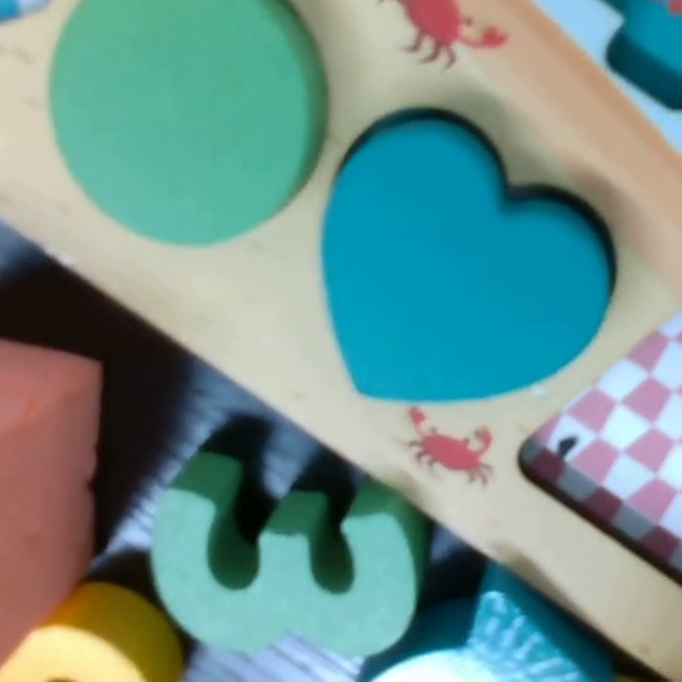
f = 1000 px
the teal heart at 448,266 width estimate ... 1.1 inches
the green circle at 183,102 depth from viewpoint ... 3.7 inches
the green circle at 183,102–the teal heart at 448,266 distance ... 1.1 inches
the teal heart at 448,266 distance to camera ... 3.7 inches
